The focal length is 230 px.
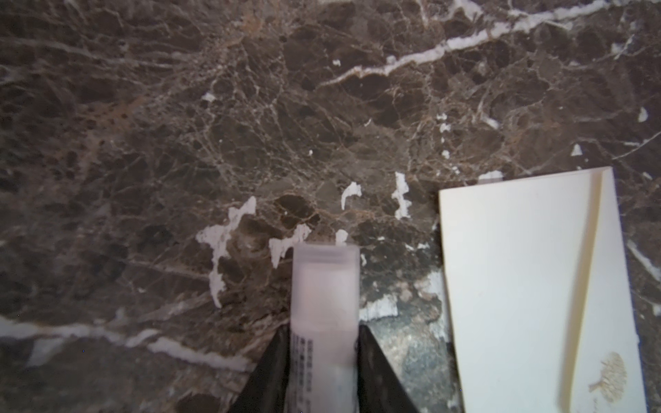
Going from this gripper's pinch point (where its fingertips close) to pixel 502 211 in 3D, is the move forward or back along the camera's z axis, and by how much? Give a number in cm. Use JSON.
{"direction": "forward", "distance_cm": 2.0}

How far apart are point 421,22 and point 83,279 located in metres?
0.178

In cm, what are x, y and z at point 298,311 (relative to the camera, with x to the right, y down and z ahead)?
(-0.8, 3.4, 7.8)

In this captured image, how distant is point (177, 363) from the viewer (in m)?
0.091

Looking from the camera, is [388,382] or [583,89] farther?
[583,89]

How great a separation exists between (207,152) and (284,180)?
3.3 cm

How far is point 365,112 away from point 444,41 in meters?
0.054

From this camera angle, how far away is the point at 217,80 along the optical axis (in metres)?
0.096

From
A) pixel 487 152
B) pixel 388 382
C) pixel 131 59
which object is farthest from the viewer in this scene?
pixel 487 152

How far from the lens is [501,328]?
4.45 inches

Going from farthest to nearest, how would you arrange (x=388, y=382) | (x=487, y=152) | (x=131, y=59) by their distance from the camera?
(x=487, y=152) > (x=131, y=59) > (x=388, y=382)

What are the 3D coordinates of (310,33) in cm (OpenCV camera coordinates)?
(-0.5, -7.2, 10.3)

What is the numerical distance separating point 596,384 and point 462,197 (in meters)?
0.119

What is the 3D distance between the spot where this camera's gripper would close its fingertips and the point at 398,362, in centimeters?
4.1

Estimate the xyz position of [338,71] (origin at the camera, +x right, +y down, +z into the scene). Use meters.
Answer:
(0.008, -0.057, 0.105)

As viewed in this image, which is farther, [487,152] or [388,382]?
[487,152]

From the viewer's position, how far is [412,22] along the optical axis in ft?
0.364

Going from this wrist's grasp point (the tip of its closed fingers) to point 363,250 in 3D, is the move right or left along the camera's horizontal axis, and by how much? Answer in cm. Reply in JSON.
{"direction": "right", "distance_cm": 1.9}

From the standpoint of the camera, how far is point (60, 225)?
0.086m

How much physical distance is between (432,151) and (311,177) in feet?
0.196

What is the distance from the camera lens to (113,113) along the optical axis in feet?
0.295

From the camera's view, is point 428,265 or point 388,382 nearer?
point 388,382

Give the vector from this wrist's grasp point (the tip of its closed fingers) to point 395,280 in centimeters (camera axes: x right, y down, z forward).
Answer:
(3.5, -1.9, 1.2)

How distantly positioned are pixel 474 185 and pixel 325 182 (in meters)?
0.075

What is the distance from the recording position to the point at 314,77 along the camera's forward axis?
4.05 inches

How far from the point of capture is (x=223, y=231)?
9.5 centimetres

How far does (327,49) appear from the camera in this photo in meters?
0.104
